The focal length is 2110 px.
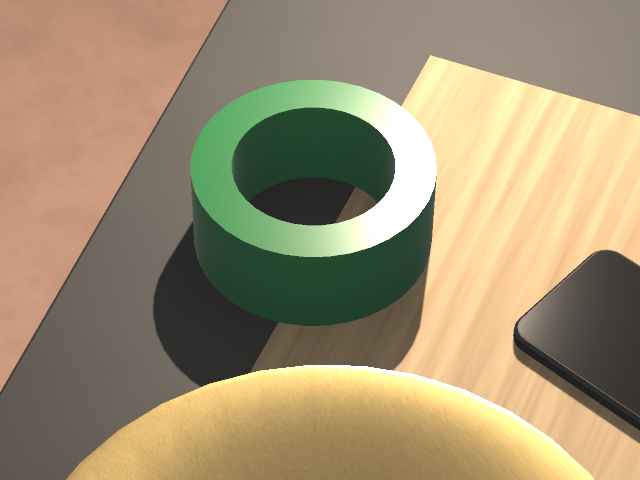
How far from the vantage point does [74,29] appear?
2.13m

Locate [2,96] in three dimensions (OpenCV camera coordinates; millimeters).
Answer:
(-310, -140, 2063)

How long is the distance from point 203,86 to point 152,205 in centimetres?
8.6

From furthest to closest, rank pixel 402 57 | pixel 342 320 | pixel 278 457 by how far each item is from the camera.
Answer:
pixel 402 57
pixel 342 320
pixel 278 457

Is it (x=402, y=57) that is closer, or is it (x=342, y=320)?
(x=342, y=320)

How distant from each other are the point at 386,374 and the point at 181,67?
119.1 centimetres

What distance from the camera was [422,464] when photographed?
35.92 inches

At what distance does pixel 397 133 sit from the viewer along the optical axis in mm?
992

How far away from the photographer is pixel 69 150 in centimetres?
201.5

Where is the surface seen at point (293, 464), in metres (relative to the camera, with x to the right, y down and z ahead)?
(-0.011, 0.097, 0.914)

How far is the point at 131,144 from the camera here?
202.1 centimetres

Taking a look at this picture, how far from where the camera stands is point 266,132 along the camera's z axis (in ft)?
3.30

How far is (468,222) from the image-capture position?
3.344ft

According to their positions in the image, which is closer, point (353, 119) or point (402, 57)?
point (353, 119)

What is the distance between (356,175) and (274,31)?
120mm

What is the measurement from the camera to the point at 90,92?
2068 millimetres

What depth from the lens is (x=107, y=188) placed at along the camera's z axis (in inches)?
78.03

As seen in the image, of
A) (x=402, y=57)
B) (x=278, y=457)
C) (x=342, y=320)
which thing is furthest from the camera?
(x=402, y=57)

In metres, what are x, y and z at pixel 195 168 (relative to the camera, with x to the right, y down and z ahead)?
(-0.057, -0.033, 0.975)

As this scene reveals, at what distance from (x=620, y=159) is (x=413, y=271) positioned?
0.14 metres

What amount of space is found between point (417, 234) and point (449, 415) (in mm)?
91

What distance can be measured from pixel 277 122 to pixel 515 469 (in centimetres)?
21.1
